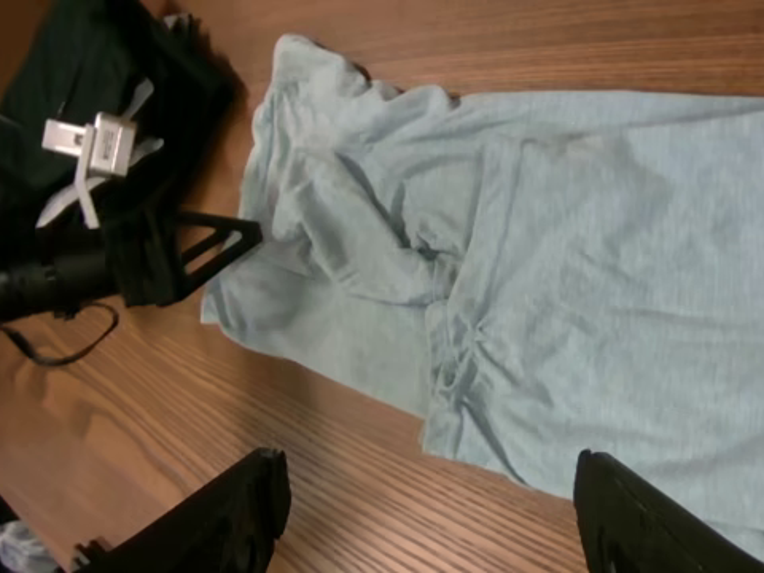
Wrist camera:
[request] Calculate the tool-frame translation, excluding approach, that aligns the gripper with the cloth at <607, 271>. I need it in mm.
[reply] Right by 96 mm and down by 41 mm
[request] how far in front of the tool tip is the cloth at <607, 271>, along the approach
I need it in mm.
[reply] 192 mm
